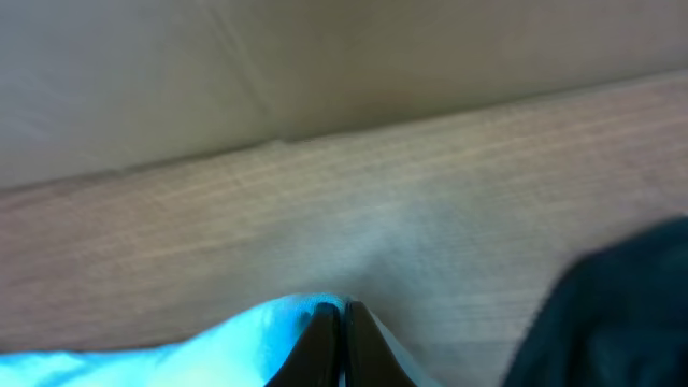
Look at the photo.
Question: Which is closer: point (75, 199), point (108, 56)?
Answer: point (108, 56)

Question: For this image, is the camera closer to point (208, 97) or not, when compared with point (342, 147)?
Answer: Yes.

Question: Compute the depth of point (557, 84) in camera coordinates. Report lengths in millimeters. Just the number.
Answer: 269

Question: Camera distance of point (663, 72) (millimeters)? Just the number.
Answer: 263

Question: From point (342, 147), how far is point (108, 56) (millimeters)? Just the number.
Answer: 159

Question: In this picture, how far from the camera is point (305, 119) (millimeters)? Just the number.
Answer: 271

